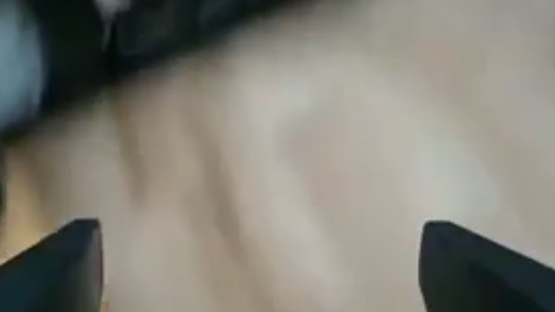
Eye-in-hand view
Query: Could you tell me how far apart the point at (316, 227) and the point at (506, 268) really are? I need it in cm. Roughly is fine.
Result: about 24cm
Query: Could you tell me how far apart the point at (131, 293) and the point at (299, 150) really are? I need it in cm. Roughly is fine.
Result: about 11cm
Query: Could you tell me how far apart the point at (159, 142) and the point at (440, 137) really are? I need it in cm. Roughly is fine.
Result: about 15cm
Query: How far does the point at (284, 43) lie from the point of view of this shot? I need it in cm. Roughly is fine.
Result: about 40cm
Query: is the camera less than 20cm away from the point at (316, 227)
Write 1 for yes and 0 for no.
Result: 0
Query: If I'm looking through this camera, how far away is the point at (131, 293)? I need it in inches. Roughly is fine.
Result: about 13in
